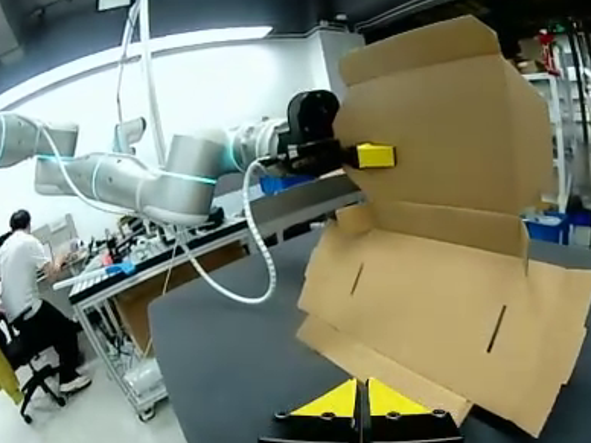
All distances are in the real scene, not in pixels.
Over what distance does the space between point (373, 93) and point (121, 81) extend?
3.251 m

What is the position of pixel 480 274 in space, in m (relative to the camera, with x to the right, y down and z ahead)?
(0.173, 0.047, 0.263)

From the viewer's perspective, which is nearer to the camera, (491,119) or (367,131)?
(491,119)

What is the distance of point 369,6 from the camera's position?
3.286 meters

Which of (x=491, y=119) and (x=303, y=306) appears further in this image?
(x=303, y=306)

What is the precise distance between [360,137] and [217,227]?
129.4 cm

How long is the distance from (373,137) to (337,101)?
9.2 cm

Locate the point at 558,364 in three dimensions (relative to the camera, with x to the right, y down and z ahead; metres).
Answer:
(0.192, 0.102, 0.161)

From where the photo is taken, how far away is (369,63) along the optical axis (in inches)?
12.05

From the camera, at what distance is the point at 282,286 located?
2.037 feet

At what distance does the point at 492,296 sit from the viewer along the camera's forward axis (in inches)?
9.54

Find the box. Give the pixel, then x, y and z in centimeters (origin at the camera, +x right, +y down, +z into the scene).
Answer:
(460, 306), at (15.5, 7.9, 26.6)

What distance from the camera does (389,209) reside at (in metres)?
0.367

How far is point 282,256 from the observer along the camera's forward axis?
2.626 ft

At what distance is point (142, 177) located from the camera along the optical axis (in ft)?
1.611

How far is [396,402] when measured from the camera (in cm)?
8.6

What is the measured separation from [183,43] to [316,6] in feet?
5.655

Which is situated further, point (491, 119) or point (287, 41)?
point (287, 41)
